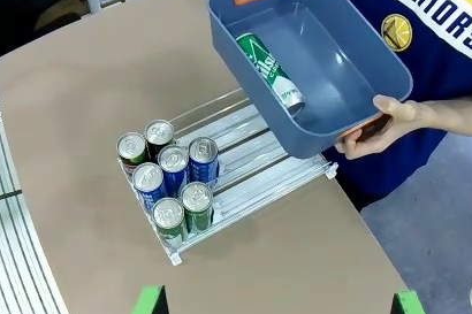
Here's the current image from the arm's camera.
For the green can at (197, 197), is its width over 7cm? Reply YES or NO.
NO
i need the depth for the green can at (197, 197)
65.7cm
